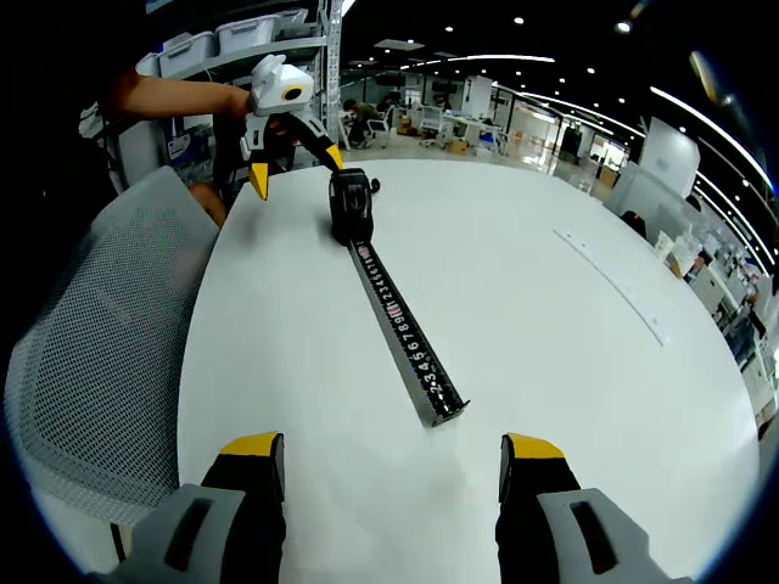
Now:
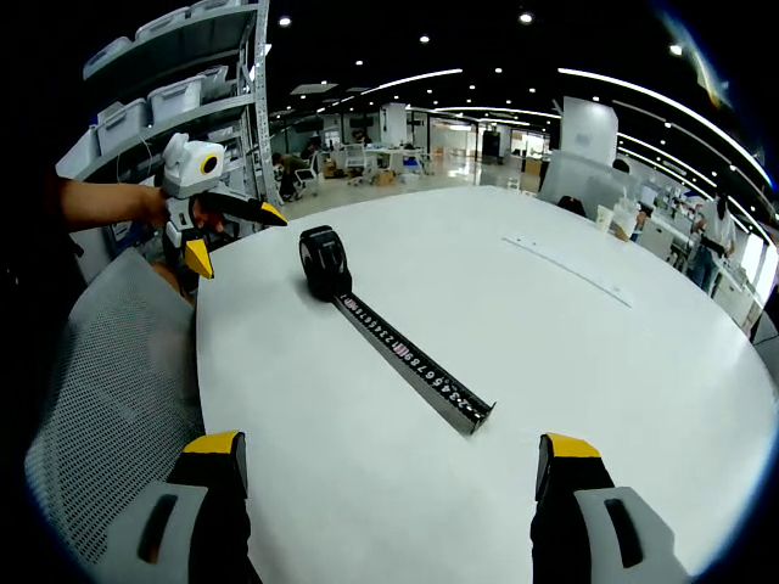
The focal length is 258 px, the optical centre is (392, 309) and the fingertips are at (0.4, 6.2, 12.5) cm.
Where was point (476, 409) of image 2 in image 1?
[447, 401]
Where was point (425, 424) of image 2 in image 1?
[392, 399]
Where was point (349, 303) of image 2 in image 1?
[363, 251]
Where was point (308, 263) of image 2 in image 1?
[333, 203]
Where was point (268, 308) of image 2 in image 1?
[285, 239]
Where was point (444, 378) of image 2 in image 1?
[427, 355]
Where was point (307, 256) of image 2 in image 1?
[333, 195]
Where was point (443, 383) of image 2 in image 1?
[423, 360]
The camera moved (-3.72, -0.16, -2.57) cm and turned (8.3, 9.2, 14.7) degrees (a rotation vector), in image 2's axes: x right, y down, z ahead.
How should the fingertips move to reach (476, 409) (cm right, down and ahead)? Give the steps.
In image 1: (447, 401)
Lens distortion: too large to triangulate
Depth ≈ 18.6 cm
Right of the camera ≈ 6.7 cm
Down from the camera ≈ 8.0 cm
Offset = (right, down, depth) - fingertips = (6.7, 8.0, 18.6) - (0.4, 6.2, 12.5) = (6.3, 1.8, 6.1) cm
Is that point where the fingertips would close? no
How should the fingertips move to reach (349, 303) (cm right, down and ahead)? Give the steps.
In image 1: (363, 251)
Lens distortion: small
Corrected for the turn = (363, 251) rotated by (-8.3, -9.2, -14.7) degrees = (312, 302)
Parallax in x = 312 - 349 = -37 px
Pixels from centre = 312 - 392 = -80 px
Depth = (focal length × move right - pixels from centre × move ahead) / parallax = (258 × (-3.72) - (-80) × (-2.57)) / (-37) = (-959.76 - 205.6) / (-37) = -1165.36 / (-37) = 31.5 cm
Right of the camera = (x - centre x) × depth / focal length = (349 - 392) × 31.5 / 258 = -5.2 cm
Down from the camera = (y - centre y) × depth / focal length = (303 - 309) × 31.5 / 258 = -0.7 cm
Offset = (right, down, depth) - fingertips = (-5.2, -0.7, 31.5) - (0.4, 6.2, 12.5) = (-5.6, -6.9, 19.0) cm
Is that point where the fingertips would close? no
